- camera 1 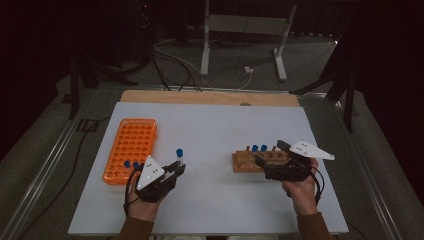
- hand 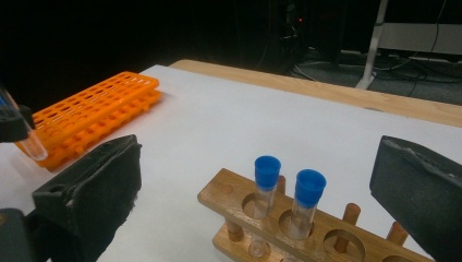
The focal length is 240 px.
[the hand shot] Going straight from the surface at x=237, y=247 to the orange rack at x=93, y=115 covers 0.315 m.
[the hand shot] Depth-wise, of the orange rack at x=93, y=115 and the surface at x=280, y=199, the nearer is the surface at x=280, y=199.
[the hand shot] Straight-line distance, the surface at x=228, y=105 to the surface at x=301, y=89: 0.164 m.
